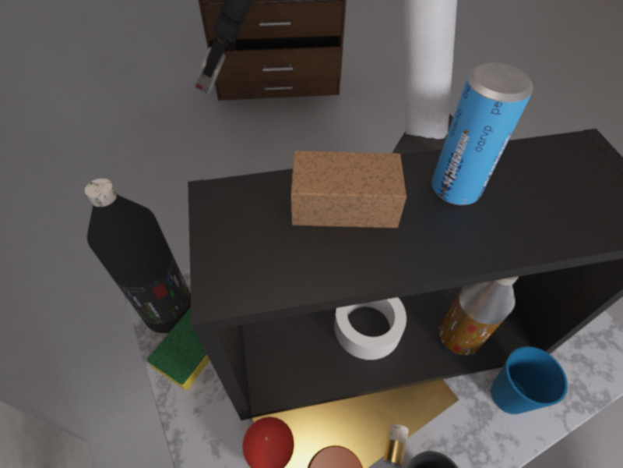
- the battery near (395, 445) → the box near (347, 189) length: 15.7 inches
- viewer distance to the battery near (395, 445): 23.0 inches
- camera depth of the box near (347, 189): 15.2 inches
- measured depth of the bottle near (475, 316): 22.2 inches
